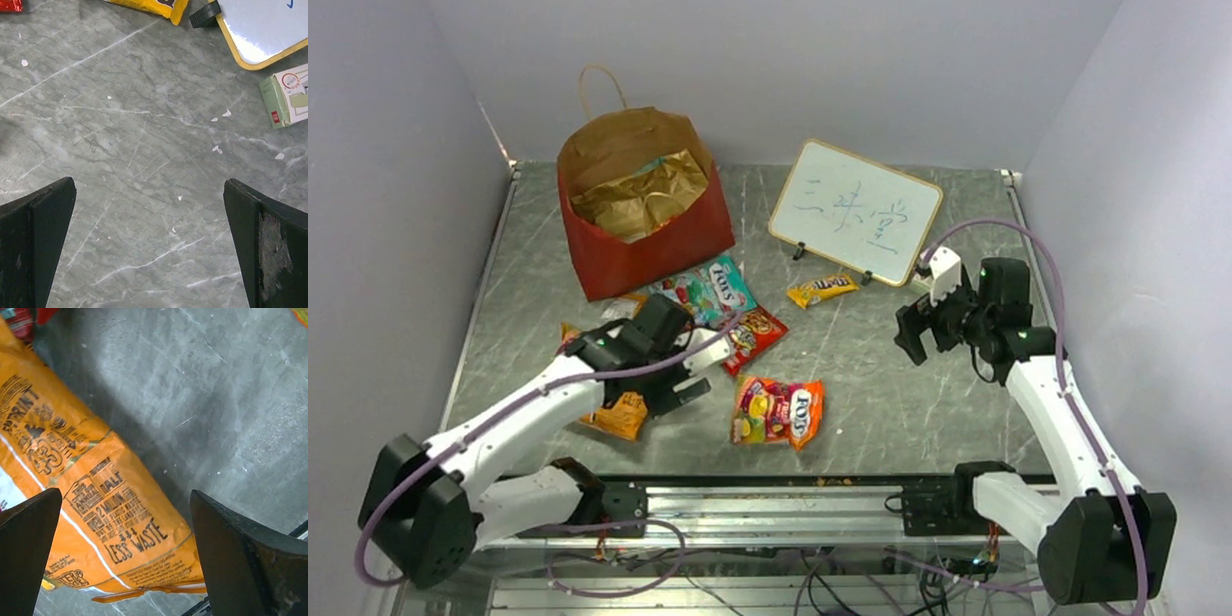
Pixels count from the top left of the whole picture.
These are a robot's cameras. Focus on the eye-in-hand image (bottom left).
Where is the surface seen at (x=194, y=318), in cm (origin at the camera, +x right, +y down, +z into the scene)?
(2.7, -9.5, 16.7)

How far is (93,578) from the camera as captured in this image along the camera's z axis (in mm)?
228

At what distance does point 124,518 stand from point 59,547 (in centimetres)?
8.0

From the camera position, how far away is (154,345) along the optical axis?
18.0cm

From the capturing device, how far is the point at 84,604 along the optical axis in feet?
1.136

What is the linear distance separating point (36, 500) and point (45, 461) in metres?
0.096

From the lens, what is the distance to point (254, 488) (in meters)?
0.212

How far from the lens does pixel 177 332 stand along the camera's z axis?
0.173 metres

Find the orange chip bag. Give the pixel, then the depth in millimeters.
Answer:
[58,475], 204 millimeters

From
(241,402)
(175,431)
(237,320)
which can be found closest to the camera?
(237,320)

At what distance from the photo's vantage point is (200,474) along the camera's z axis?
21.7 cm

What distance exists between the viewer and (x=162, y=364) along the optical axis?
184mm

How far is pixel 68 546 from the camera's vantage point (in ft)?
0.739

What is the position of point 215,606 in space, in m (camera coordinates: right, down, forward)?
(0.023, 0.054, 0.095)

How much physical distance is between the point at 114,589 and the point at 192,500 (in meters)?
0.148

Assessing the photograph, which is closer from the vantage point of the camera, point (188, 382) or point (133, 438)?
point (188, 382)

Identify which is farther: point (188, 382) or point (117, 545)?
point (117, 545)

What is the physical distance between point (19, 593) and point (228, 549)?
7.9 cm
